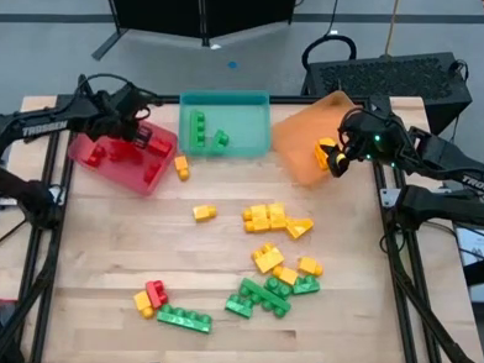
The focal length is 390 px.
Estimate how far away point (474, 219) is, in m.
0.81
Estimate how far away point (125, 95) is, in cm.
87.1
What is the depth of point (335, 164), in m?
0.85
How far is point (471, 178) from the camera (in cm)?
71.9
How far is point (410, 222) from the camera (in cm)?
91.9
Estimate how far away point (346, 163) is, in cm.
86.7
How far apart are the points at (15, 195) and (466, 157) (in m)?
0.91
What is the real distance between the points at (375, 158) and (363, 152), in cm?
3.0
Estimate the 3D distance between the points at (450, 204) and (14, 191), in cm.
93.5
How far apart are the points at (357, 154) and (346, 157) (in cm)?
2.5
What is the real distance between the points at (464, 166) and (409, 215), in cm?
21.6
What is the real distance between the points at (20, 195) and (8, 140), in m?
0.20
